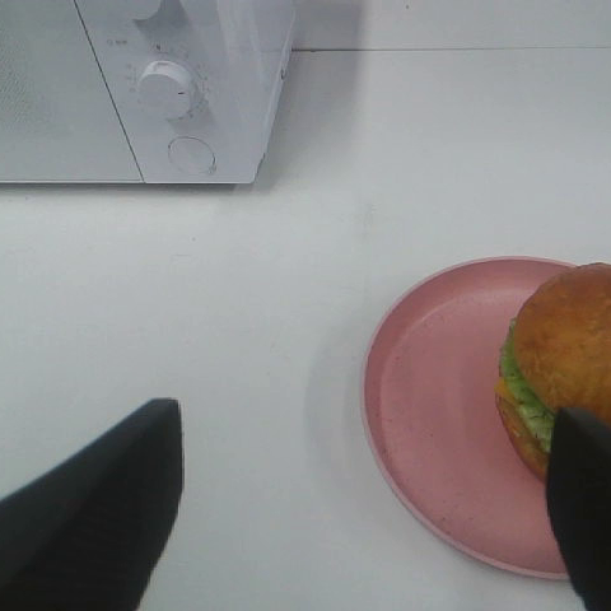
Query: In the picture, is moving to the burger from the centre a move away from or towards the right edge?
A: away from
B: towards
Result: B
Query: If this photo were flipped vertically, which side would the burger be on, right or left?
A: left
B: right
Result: B
